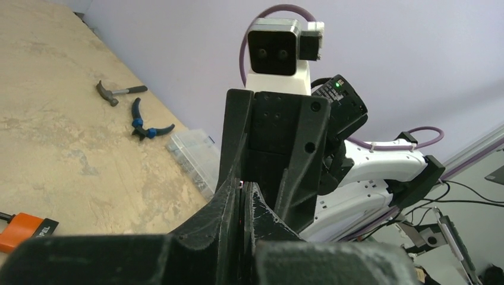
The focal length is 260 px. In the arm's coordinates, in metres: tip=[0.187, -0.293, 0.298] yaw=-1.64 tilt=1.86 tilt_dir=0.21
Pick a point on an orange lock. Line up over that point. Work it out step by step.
Orange lock: pixel (22, 230)
Going straight down, the gripper lands: below the picture
Offset right in the picture ≈ -0.103 m
Offset up in the picture ≈ 0.092 m
Picture right, in the arm's axes = (cos(yaw), sin(yaw)) = (cos(-1.64), sin(-1.64)) = (-0.069, -0.998)
Picture up, in the arm's axes = (-sin(yaw), cos(yaw)) = (0.998, -0.069)
Move = offset right * picture right + offset up * picture up = -0.103 * (-0.069, -0.998) + 0.092 * (0.998, -0.069) = (0.099, 0.096) m
New position = tip + move = (0.187, -0.293) + (0.099, 0.096) = (0.286, -0.197) m
Length of the move = sqrt(0.099^2 + 0.096^2) = 0.138 m
Lined up already (within 0.02 m)? 0.138 >= 0.02, so no
